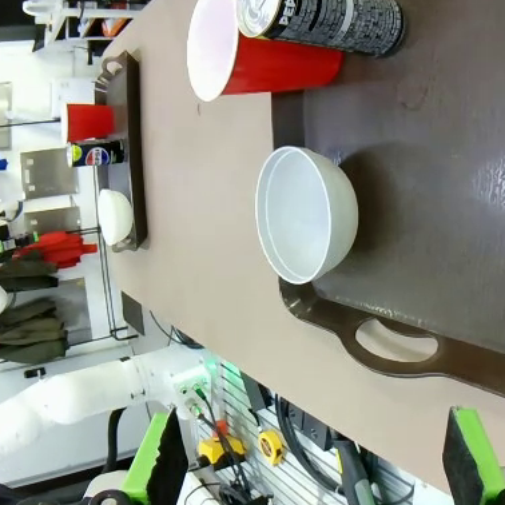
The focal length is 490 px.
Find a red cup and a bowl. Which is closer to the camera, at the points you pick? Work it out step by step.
Red cup: pixel (227, 62), depth ≈ 33.0 cm
Bowl: pixel (305, 195), depth ≈ 43.5 cm
Depths: 33.0 < 43.5
Closer: red cup
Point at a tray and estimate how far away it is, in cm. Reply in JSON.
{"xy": [444, 130], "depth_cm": 31.7}
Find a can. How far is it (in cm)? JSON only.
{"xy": [287, 3], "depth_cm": 26.2}
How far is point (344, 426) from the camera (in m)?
0.48
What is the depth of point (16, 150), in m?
3.40
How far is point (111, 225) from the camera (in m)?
0.88
